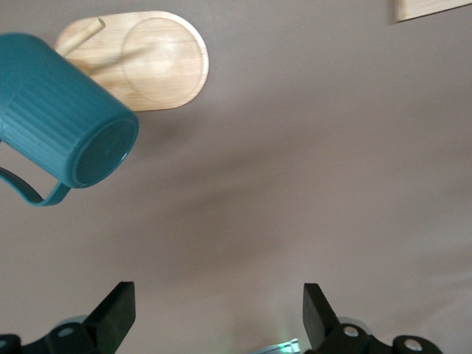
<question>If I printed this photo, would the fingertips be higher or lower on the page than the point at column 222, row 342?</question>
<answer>higher</answer>
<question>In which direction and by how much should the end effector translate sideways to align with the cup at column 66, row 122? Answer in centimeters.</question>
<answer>10.6 cm left</answer>
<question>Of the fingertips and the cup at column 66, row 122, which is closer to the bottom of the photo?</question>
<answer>the fingertips</answer>
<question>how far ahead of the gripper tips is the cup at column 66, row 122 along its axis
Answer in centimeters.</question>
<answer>3.6 cm</answer>
